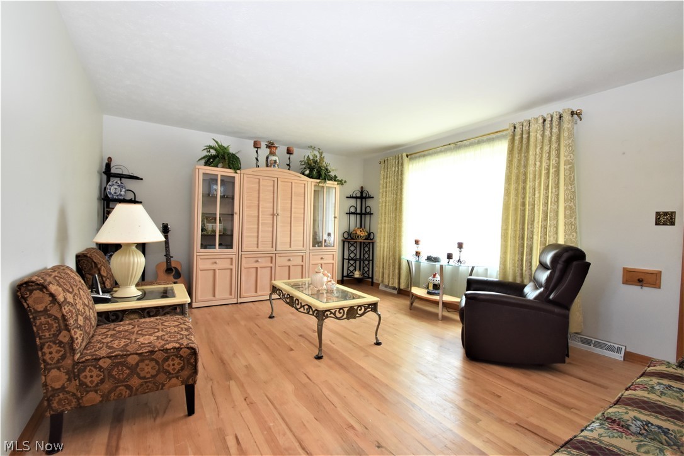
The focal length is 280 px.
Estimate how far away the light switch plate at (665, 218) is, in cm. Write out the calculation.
Endpoints: (654, 218), (675, 218)
True size ≈ 17.1 cm
Apparent size = 675 - 654 = 21 px
Depth = focal length × true size / apparent size = 280 × 17.1 / 21 = 228.0 cm
